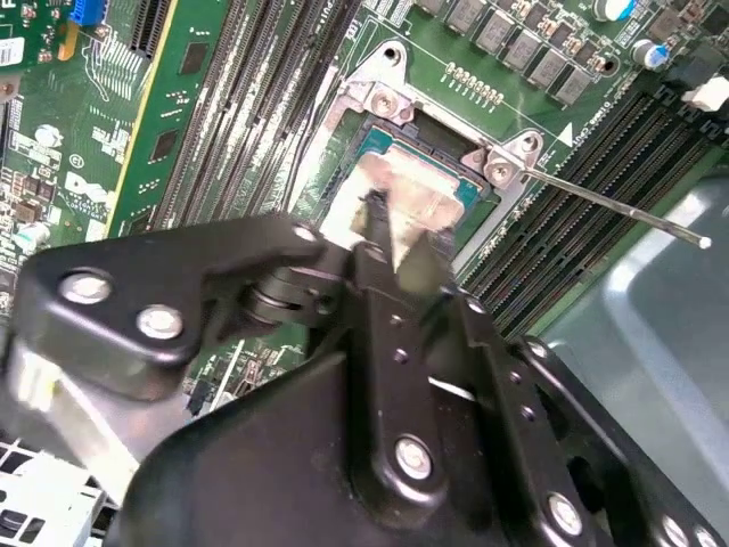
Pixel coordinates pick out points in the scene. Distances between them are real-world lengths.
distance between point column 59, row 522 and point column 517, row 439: 24 cm
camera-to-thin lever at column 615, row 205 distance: 11 cm
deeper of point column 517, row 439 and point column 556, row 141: Point column 556, row 141
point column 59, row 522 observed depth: 22 cm
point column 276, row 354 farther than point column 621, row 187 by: 6 cm
